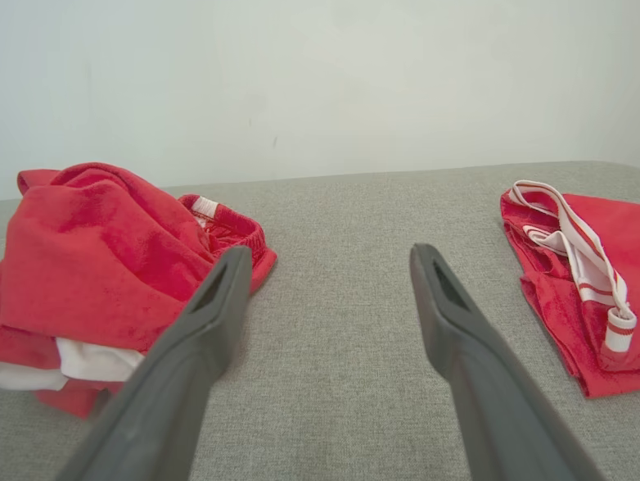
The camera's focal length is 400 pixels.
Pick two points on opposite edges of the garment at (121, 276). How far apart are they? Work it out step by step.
Actual size: about 13.0 cm
Endpoints: (71, 413), (154, 187)
Size in pixels = sqrt((154 - 71)^2 + (413 - 187)^2) = 241 px
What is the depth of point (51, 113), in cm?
63.6
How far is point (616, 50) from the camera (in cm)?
54.0
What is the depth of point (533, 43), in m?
0.543
